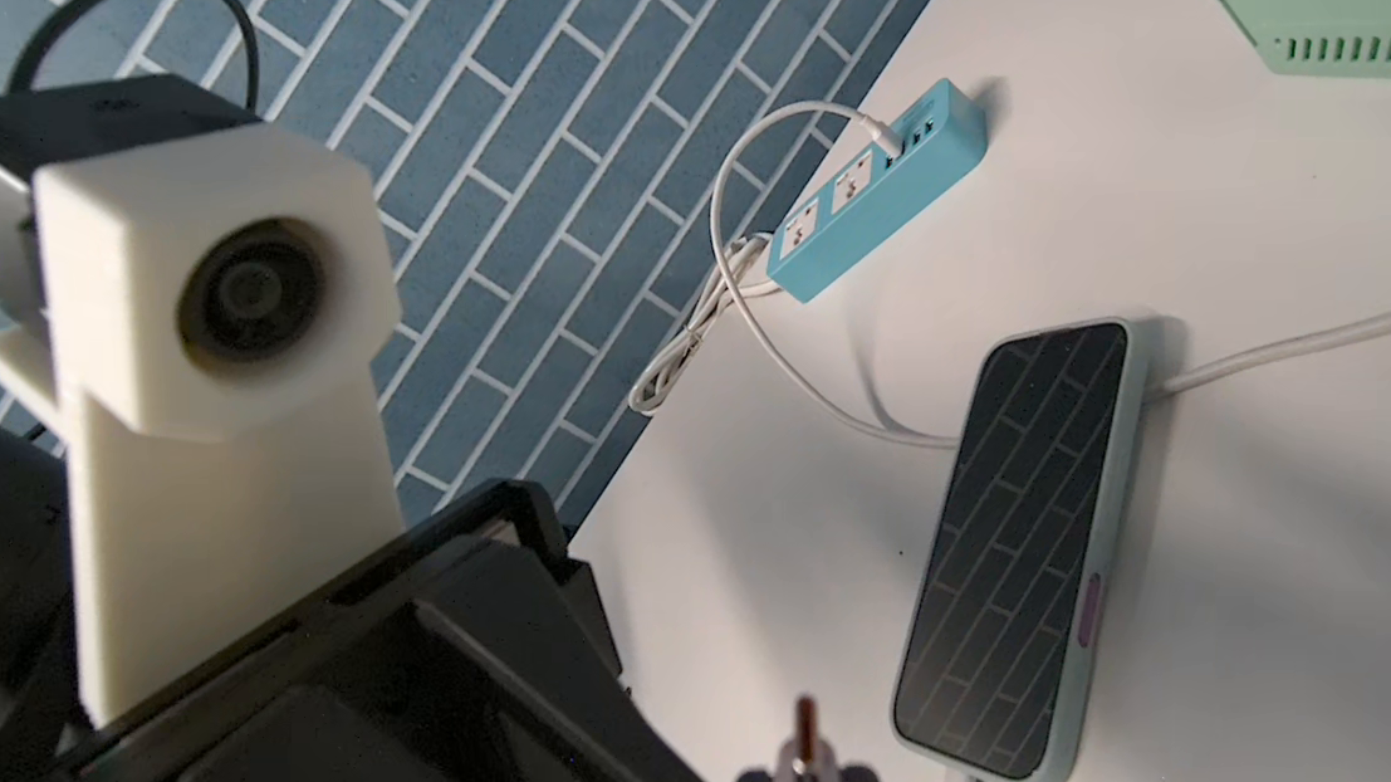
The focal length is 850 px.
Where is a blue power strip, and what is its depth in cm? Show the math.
Pixel: (877, 192)
Edge pixels: (776, 282), (977, 106)
Span in the image = √((977 − 776)² + (282 − 106)²) = 267 px
Real span ≈ 16.4 cm
Distance from the camera = focal length × real span ÷ span in the image = 850 × 16.4 ÷ 267 = 52.2 cm
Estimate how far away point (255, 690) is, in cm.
11.3
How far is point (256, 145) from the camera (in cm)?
10.9
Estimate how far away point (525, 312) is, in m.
0.682
